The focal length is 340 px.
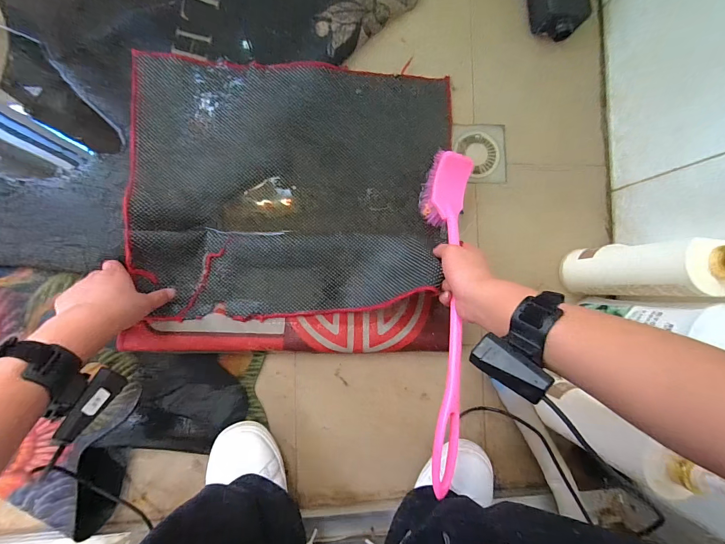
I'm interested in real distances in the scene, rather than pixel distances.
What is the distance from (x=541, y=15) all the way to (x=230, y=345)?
28.48 inches

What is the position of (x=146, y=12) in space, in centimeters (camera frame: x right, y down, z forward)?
(-32.6, -39.0, 50.9)

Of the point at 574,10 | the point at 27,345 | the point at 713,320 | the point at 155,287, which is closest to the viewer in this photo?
the point at 27,345

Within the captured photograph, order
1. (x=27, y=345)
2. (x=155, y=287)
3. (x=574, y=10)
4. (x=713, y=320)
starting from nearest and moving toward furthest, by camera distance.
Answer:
1. (x=27, y=345)
2. (x=713, y=320)
3. (x=155, y=287)
4. (x=574, y=10)

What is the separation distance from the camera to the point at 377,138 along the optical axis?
551 millimetres

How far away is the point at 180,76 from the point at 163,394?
1.549ft

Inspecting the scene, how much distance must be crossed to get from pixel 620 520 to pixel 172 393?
0.714 metres

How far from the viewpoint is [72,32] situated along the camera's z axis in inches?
19.50

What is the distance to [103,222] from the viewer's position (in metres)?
0.484

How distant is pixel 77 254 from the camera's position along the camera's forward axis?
46.8 centimetres

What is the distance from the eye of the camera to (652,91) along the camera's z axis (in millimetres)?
510

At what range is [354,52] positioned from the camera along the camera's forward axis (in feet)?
1.798

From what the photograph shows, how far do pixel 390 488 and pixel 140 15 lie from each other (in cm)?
82.0

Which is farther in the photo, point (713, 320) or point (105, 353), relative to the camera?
point (105, 353)

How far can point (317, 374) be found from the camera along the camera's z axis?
1.727 ft

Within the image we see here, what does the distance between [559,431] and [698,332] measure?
216 mm

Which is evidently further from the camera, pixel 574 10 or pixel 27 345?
pixel 574 10

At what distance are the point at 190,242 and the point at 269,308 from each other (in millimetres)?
150

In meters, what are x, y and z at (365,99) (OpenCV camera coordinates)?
(0.004, -0.279, 0.547)

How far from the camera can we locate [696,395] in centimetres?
22.8

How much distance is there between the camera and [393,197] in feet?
1.790

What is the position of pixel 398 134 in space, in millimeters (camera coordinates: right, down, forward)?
(59, -225, 554)

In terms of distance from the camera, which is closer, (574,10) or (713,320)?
(713,320)
